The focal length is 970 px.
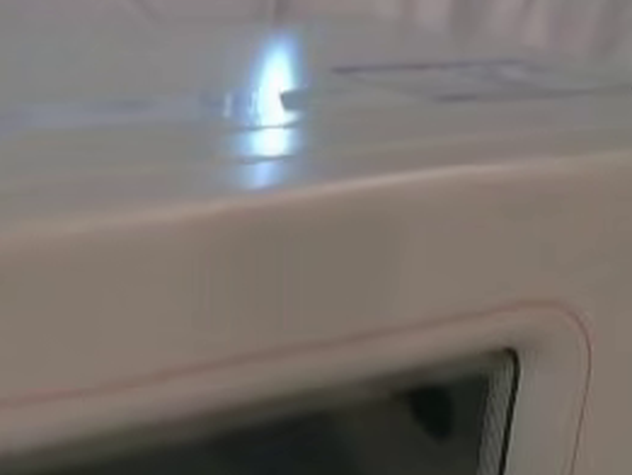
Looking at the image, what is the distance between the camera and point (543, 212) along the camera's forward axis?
0.252 meters

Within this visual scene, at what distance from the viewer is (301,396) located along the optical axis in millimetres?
233

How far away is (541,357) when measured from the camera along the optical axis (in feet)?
0.892

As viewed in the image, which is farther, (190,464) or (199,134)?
(199,134)

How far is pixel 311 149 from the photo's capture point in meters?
0.243

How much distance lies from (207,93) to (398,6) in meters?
0.338

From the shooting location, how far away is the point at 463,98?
31.6 cm

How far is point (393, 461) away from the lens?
0.262 m

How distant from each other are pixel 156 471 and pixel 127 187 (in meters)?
0.067

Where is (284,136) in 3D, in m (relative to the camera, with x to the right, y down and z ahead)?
(-0.009, -0.026, 0.252)

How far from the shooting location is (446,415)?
0.266 meters

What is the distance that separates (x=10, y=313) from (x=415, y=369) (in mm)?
110

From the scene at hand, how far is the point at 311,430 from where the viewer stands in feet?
0.791

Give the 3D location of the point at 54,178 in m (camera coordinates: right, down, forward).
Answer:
(-0.056, -0.013, 0.200)

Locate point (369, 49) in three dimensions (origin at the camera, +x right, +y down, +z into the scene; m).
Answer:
(0.022, -0.082, 0.421)

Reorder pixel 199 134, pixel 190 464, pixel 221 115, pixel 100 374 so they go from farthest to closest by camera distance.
1. pixel 221 115
2. pixel 199 134
3. pixel 190 464
4. pixel 100 374

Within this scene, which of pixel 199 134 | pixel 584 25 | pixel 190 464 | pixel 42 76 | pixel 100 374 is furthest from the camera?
pixel 584 25

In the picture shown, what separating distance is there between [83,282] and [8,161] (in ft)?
0.136

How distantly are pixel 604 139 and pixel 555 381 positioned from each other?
0.068 meters

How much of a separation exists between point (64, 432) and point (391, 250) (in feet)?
0.278

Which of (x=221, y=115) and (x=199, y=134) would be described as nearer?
(x=199, y=134)

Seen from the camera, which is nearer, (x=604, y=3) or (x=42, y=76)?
(x=42, y=76)

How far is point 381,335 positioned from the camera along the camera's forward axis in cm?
23.5
